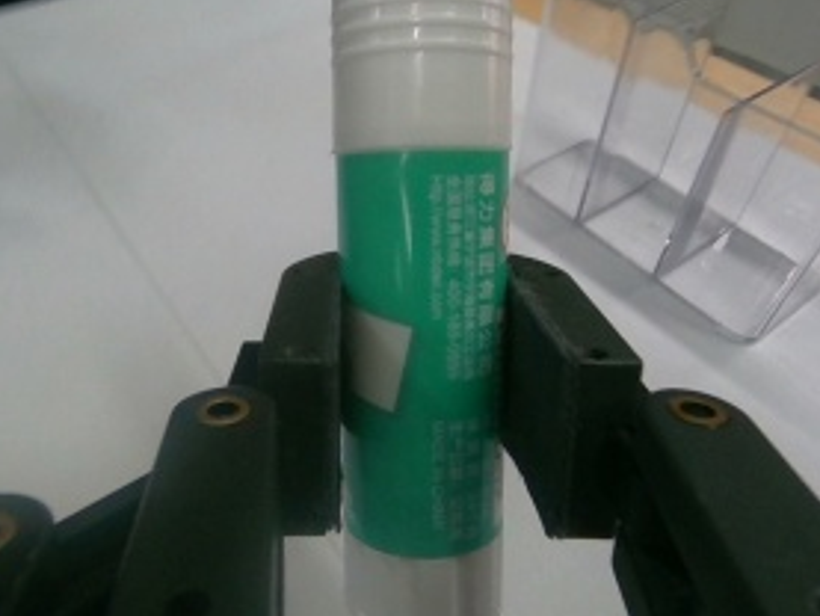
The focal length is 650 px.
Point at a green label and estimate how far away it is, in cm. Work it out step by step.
Pixel: (421, 199)
Edge pixels: (421, 152), (421, 555)
Size in the image = 555 − 152 = 403 px
Actual size ≈ 5.8 cm
Distance = focal length × actual size / size in the image = 650 × 5.8 / 403 = 9.4 cm
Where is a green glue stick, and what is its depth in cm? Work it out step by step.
Pixel: (421, 13)
Edge pixels: (344, 287), (504, 287)
Size in the image = 504 − 344 = 160 px
Actual size ≈ 2.3 cm
Distance = focal length × actual size / size in the image = 650 × 2.3 / 160 = 9.3 cm
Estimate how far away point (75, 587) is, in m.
0.062
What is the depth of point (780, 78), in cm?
25.2
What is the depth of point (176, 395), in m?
0.230
